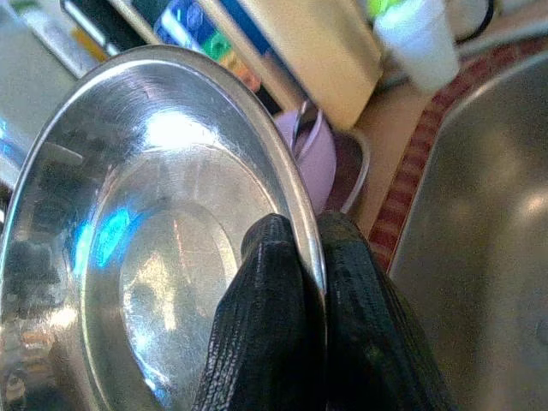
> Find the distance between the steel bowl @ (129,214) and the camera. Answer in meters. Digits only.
0.165
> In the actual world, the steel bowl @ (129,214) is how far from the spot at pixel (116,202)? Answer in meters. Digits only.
0.010
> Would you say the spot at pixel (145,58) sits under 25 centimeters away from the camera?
yes
